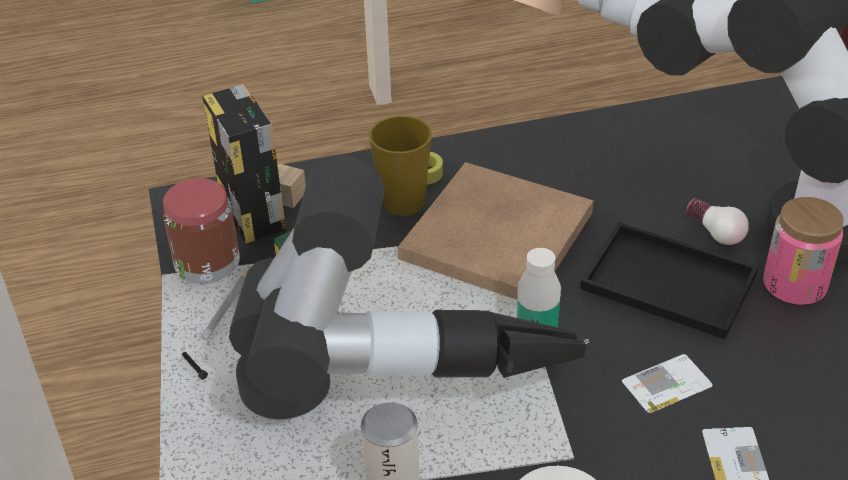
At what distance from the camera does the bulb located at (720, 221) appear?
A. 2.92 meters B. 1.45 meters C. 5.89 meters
B
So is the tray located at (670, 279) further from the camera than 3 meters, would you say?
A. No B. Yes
A
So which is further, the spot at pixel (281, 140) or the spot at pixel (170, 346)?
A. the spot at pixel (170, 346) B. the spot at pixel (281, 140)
B
